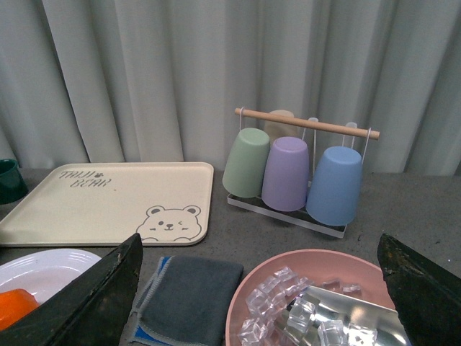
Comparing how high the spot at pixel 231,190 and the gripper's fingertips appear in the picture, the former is higher.
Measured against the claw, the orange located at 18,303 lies left.
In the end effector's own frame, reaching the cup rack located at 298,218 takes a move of 113 millimeters right, 254 millimeters down and 335 millimeters forward.
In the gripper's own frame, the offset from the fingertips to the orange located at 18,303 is 262 millimeters left, 231 millimeters down and 142 millimeters forward.
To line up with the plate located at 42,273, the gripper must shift left.
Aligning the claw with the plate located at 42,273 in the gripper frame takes 287 millimeters left and 265 millimeters down.
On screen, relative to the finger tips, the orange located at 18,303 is lower.
